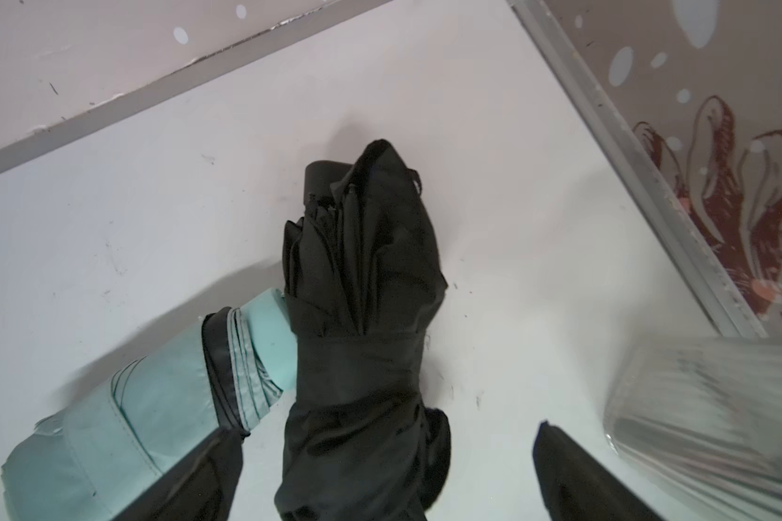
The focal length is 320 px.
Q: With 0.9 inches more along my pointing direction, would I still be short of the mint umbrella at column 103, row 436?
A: Yes.
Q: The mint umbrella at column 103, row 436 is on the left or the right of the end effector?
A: Left.
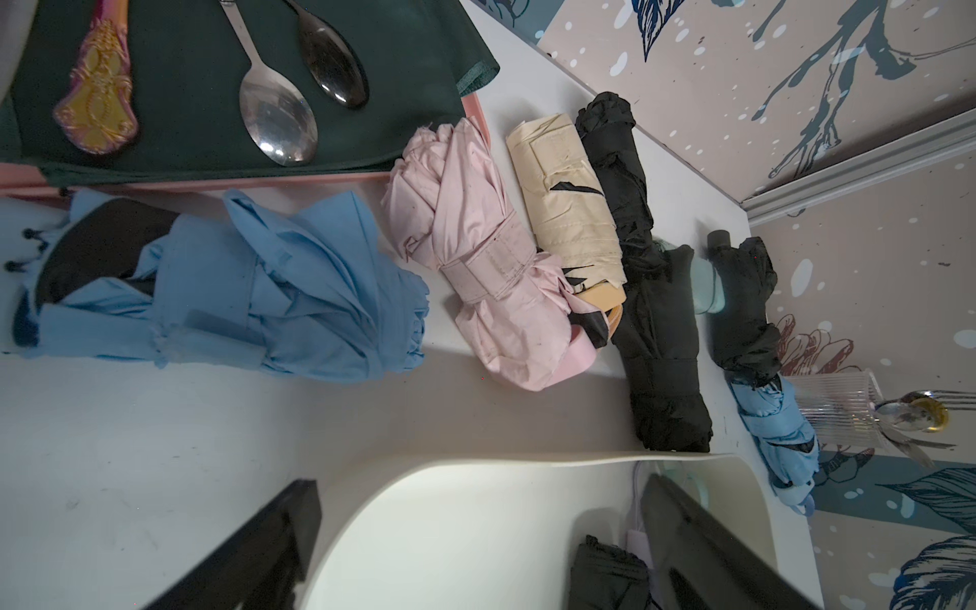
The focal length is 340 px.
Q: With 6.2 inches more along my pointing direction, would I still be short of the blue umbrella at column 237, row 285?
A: No.
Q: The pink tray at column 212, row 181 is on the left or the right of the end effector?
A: Left.
